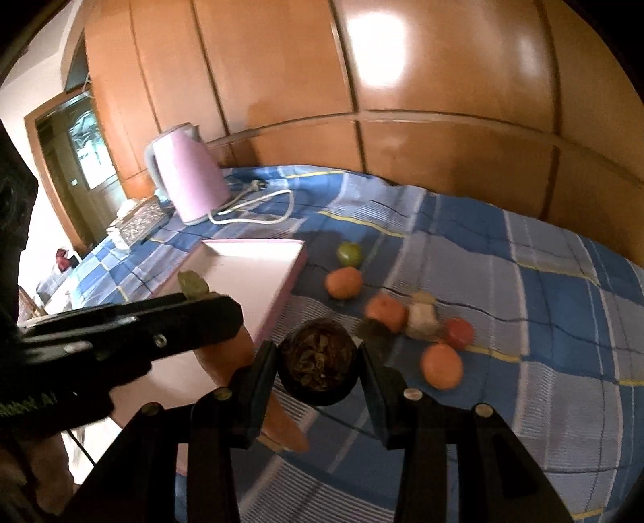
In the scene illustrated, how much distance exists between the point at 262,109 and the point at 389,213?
402 mm

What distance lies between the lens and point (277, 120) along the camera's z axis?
48.2 centimetres

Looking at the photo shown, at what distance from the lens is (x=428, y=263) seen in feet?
0.911

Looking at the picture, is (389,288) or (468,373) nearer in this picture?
(468,373)

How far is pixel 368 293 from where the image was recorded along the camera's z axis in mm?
278

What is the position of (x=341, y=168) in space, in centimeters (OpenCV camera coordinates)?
(5.4, -24.5, 50.0)

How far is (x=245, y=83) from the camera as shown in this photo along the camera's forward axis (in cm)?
43.8

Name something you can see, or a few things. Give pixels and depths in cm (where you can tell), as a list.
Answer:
- silver box (139, 219): 54.1 cm
- pink kettle (187, 171): 46.1 cm
- white cord (259, 221)
- blue checked bedspread (523, 282): 23.0 cm

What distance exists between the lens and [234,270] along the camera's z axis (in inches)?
13.67

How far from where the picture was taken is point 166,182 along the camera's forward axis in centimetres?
47.8

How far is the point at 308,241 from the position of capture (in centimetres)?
36.8

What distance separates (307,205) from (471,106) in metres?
0.368

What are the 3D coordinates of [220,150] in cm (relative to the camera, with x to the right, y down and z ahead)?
(-28.7, -38.7, 62.1)

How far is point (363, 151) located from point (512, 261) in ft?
1.155

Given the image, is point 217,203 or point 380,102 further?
point 217,203

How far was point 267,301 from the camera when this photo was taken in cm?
28.9

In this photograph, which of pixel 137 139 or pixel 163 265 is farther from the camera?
pixel 137 139

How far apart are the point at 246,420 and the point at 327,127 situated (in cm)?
53.0
